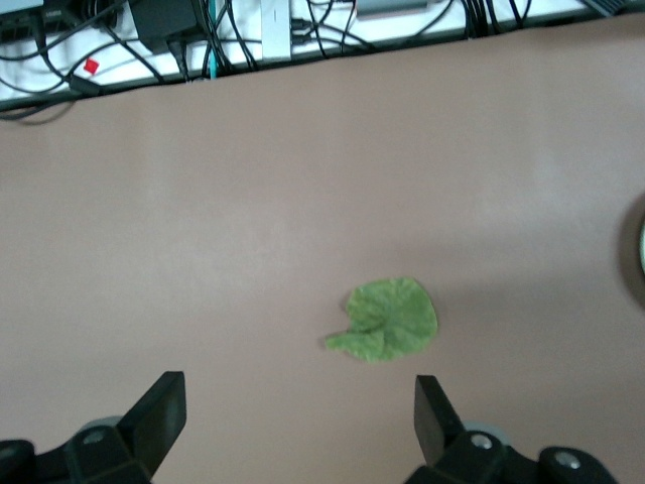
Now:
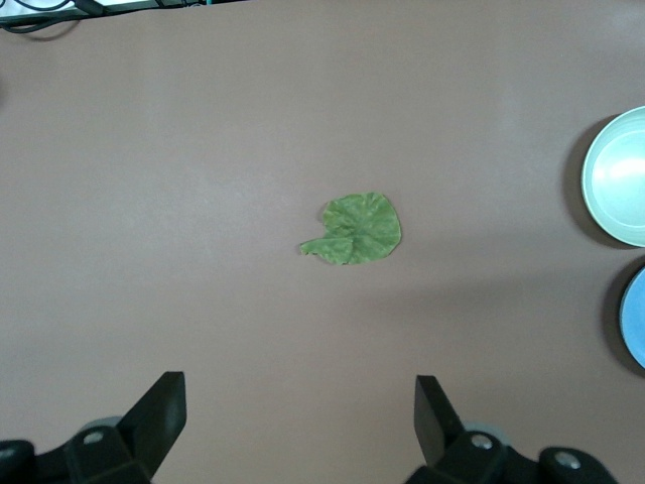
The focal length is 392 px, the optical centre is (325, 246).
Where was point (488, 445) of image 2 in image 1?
on the gripper
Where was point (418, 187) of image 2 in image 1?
[454, 268]
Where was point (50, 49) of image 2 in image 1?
[43, 133]
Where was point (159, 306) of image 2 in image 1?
hidden
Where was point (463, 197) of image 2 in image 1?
[505, 277]
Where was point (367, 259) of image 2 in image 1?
[400, 353]
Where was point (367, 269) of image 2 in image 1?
[400, 364]
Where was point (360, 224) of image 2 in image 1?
[389, 313]
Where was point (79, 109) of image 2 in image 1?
[72, 195]
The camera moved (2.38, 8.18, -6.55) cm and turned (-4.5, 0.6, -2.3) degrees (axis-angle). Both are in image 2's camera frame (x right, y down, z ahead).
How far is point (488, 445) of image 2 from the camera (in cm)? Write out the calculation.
Same point in image 1: it moves with the camera, so can't triangulate
Depth by eye ≈ 10.2 cm
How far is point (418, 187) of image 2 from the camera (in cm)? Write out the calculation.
Same point in image 1: (454, 268)
Lens distortion: small
Without the rotation = (454, 268) rotated by (4.5, -0.6, 2.3) degrees = (449, 242)
Shift in y = 242 − 187 = 55 px
Pixels from centre = 242 − 246 = -4 px
Depth = (focal length × move down − pixels from centre × move ahead) ÷ shift = (392 × 8.18 − (-4) × (-6.55)) ÷ 55 = (3206.56 − 26.2) ÷ 55 = 3180.36 ÷ 55 = 57.8 cm
